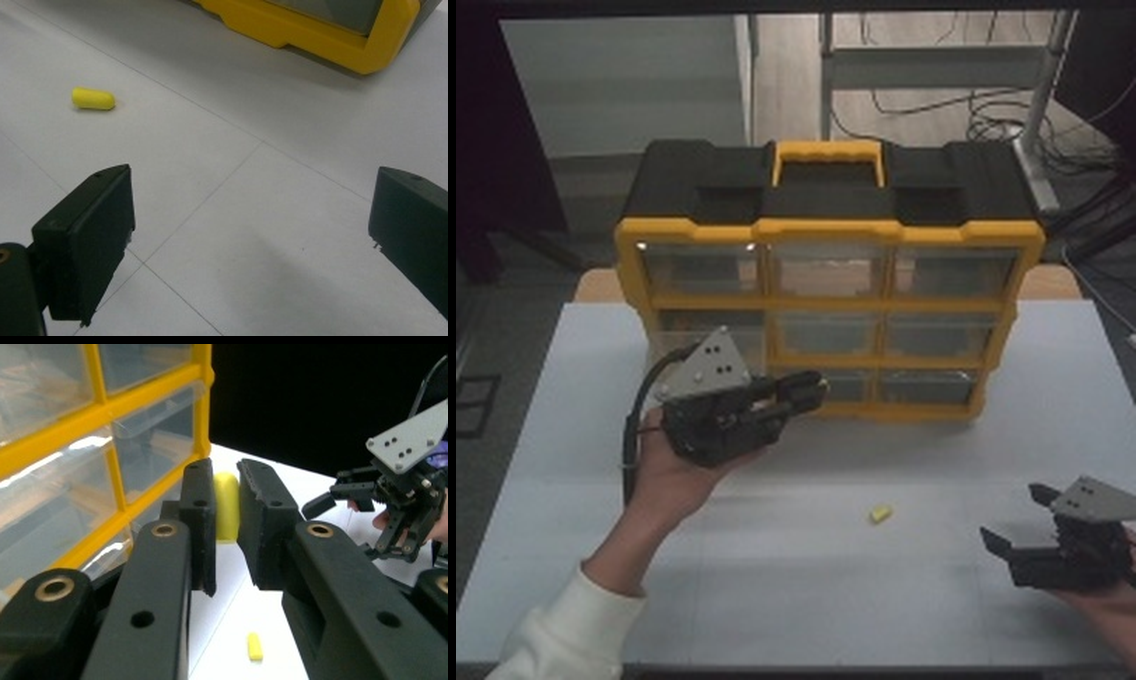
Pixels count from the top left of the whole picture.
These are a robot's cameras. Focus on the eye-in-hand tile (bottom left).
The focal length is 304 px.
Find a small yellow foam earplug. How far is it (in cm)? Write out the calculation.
Position in the image: (227, 508)
Opposite edges: (226, 471), (226, 541)
Span in the image = 541 - 471 = 70 px
Actual span ≈ 2.6 cm
Depth = focal length × actual span / span in the image = 304 × 2.6 / 70 = 11.3 cm
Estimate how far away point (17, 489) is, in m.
0.170
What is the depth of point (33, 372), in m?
0.162
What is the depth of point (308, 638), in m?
0.070
